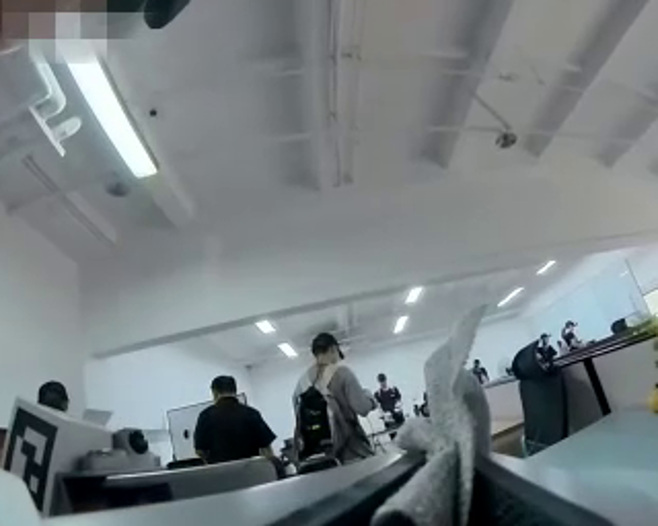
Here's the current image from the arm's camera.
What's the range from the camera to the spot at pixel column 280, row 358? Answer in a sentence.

The spot at pixel column 280, row 358 appears at a camera distance of 574.1 centimeters.

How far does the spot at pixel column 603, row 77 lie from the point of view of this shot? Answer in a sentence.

The spot at pixel column 603, row 77 lies at roughly 246.7 centimeters from the camera.

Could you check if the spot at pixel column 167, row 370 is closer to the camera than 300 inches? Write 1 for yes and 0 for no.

1

